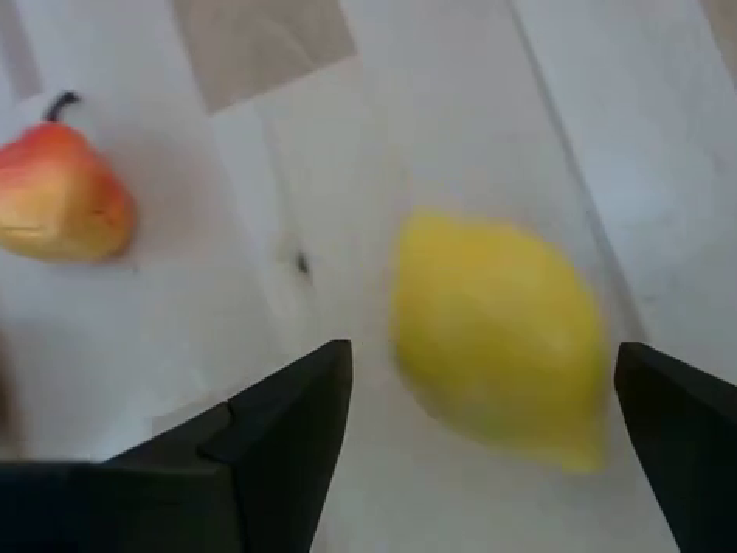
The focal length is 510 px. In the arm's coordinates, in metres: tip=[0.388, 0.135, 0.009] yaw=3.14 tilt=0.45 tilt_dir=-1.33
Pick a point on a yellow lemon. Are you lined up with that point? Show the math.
Yellow lemon: at (500, 339)
Spot straight below the gripper: (487, 360)
Error right in the image ≈ 0.003 m
Error up in the image ≈ 0.005 m
Image right, in the arm's axes = (cos(yaw), sin(yaw)) = (cos(3.14), sin(3.14)) = (-1.000, 0.002)
Image up, in the arm's axes = (-sin(yaw), cos(yaw)) = (-0.002, -1.000)
Move = error right × image right + error up × image up = 0.003 × (-1.000, 0.002) + 0.005 × (-0.002, -1.000) = (-0.003, -0.005) m
Target = tip + move = (0.388, 0.135) + (-0.003, -0.005) = (0.385, 0.130) m
Distance to move = √((-0.003)² + (-0.005)²) = 0.006 m
Lined up (within 0.02 m)? 0.006 < 0.02, so yes
